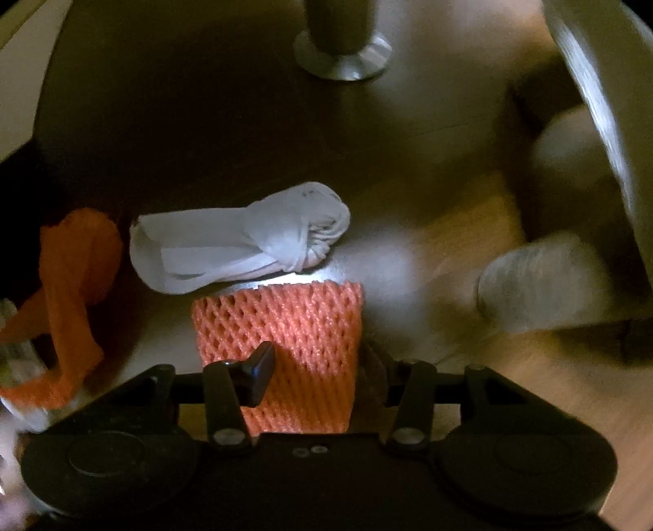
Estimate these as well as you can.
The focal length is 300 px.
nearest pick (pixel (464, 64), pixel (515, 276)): pixel (515, 276)
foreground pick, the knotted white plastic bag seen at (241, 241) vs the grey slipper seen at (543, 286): grey slipper
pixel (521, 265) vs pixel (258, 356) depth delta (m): 0.02
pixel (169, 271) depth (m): 0.15
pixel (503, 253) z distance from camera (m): 0.16
